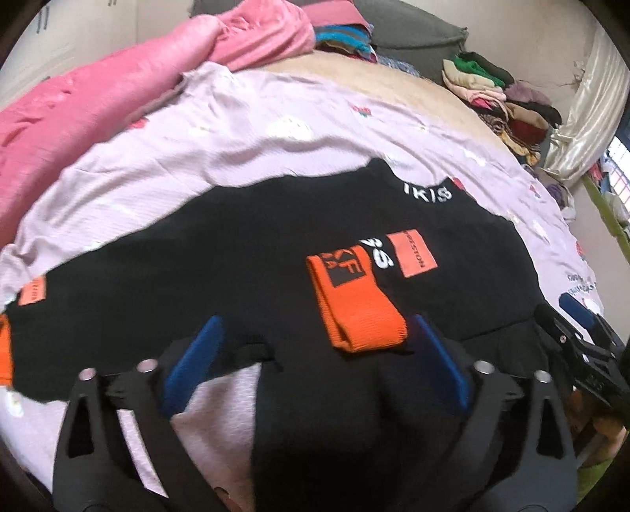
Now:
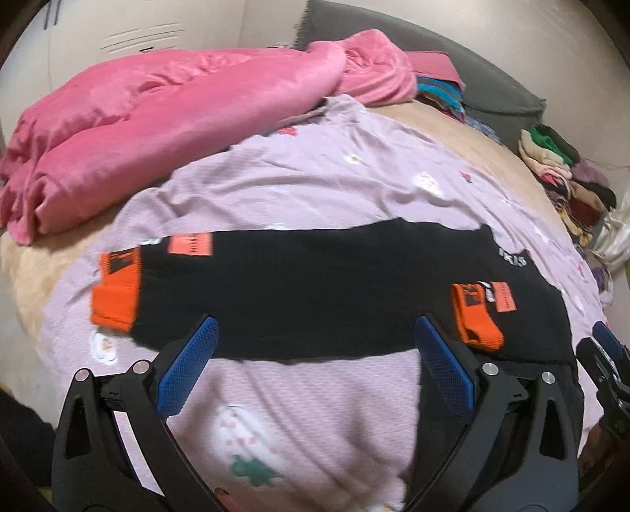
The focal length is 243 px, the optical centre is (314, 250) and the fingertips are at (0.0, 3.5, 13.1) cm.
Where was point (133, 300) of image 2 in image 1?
[9, 357]
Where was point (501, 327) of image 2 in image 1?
[408, 303]
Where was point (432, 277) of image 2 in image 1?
[281, 256]
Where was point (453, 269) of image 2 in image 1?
[321, 233]
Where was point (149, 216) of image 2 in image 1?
[10, 273]
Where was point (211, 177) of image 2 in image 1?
[49, 212]
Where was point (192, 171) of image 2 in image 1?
[34, 213]
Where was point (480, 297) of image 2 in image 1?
[363, 264]
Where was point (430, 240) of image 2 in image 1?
[278, 202]
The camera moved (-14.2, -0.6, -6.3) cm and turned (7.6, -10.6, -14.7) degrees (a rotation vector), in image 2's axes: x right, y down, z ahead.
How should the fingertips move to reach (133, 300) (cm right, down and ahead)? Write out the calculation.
Same point in image 1: (9, 357)
Lens distortion: too large to triangulate
Depth ≈ 17.1 cm
Right of the camera ≈ -16.3 cm
Down from the camera ≈ 4.5 cm
Offset = (right, down, depth) - fingertips = (-16.3, 4.5, 17.1) - (0.0, 3.5, 13.1) = (-16.3, 1.0, 4.0) cm
Between the fingers? no
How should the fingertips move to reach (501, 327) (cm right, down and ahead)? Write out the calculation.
Same point in image 1: (408, 303)
Lens distortion: too large to triangulate
Depth ≈ 22.7 cm
Right of the camera ≈ 23.5 cm
Down from the camera ≈ 9.6 cm
Offset = (right, down, depth) - fingertips = (23.5, 9.6, 22.7) - (0.0, 3.5, 13.1) = (23.5, 6.1, 9.6) cm
Between the fingers? no
